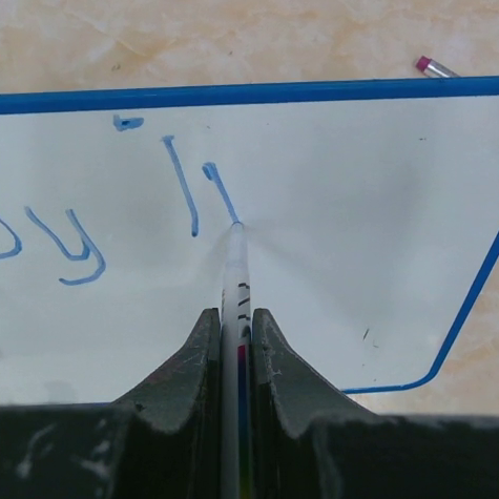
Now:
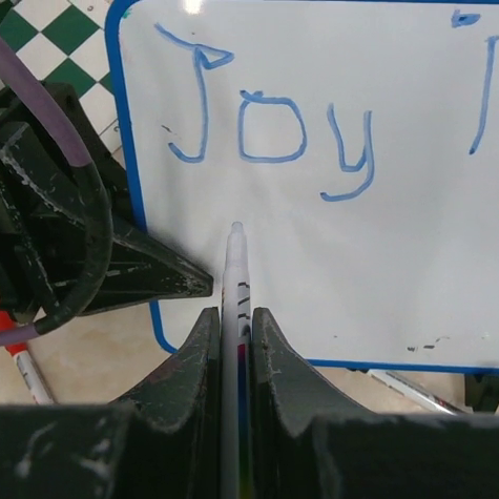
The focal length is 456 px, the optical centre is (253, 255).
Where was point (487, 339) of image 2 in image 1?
hidden
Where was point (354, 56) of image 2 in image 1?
[27, 162]
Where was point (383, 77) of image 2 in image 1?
[68, 179]
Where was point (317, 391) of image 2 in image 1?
on the gripper
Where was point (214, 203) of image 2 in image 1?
out of view
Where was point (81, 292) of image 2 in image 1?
moved
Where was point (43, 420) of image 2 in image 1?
on the gripper
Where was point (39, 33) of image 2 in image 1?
out of view
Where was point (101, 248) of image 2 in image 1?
moved
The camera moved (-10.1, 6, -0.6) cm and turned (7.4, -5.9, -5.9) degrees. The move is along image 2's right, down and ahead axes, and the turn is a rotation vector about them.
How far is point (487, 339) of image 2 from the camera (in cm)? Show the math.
Same point in image 1: hidden, so can't triangulate
Depth ~ 26.7 cm
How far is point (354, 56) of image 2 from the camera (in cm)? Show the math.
Same point in image 1: (27, 162)
Lens distortion: small
With the camera's turn undone = (27, 162) rotated by (-7.4, 5.9, 5.9) degrees = (94, 206)
Parallax in x = 94 - 354 = -260 px
Pixels from centre = 94 - 253 = -159 px
Depth = (focal length * move right - pixels from centre * move ahead) / parallax = (456 * (-10.1) - (-159) * (-0.6)) / (-260) = (-4605.6 - 95.4) / (-260) = -4701 / (-260) = 18.1 cm
